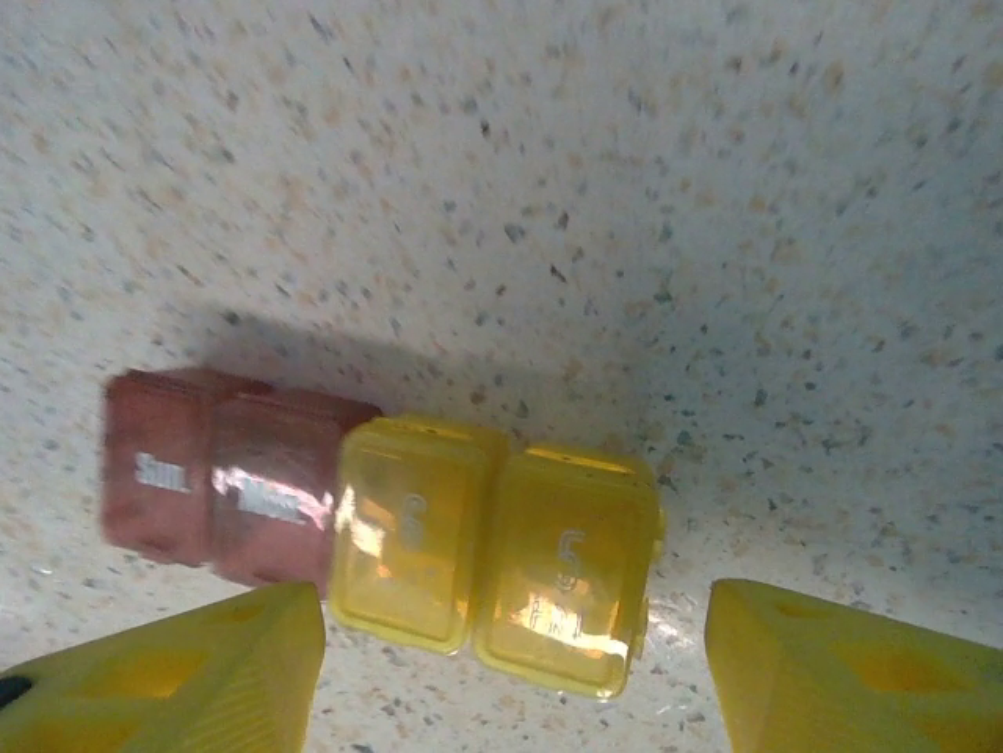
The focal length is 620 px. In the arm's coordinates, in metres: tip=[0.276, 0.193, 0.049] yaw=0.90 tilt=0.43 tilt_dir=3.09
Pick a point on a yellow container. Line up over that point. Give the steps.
Yellow container: pixel (494, 552)
Going straight down, the gripper lands at: (532, 574)
Gap right in the image ≈ -0.007 m
Gap up in the image ≈ 0.003 m
Image right, in the arm's axes = (cos(yaw), sin(yaw)) = (cos(0.90), sin(0.90)) = (0.622, 0.783)
Image up, in the arm's axes = (-sin(yaw), cos(yaw)) = (-0.783, 0.622)
Move = gap right × image right + gap up × image up = -0.007 × (0.622, 0.783) + 0.003 × (-0.783, 0.622) = (-0.007, -0.004) m
Goal = tip + move = (0.276, 0.193) + (-0.007, -0.004) = (0.269, 0.189) m
Length of the move = √((-0.007)² + (-0.004)²) = 0.008 m
Lined up already (within 0.02 m)? 0.008 < 0.02, so yes
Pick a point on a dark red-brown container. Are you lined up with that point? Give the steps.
Dark red-brown container: pixel (218, 469)
Going straight down, the gripper lands at: (532, 574)
Gap right in the image ≈ -0.066 m
Gap up in the image ≈ 0.014 m
Image right, in the arm's axes = (cos(yaw), sin(yaw)) = (cos(0.90), sin(0.90)) = (0.622, 0.783)
Image up, in the arm's axes = (-sin(yaw), cos(yaw)) = (-0.783, 0.622)
Move = gap right × image right + gap up × image up = -0.066 × (0.622, 0.783) + 0.014 × (-0.783, 0.622) = (-0.052, -0.043) m
Goal = tip + move = (0.276, 0.193) + (-0.052, -0.043) = (0.224, 0.150) m
Length of the move = √((-0.052)² + (-0.043)²) = 0.067 m
Lined up (within 0.02 m)? 0.067 ≥ 0.02, so no
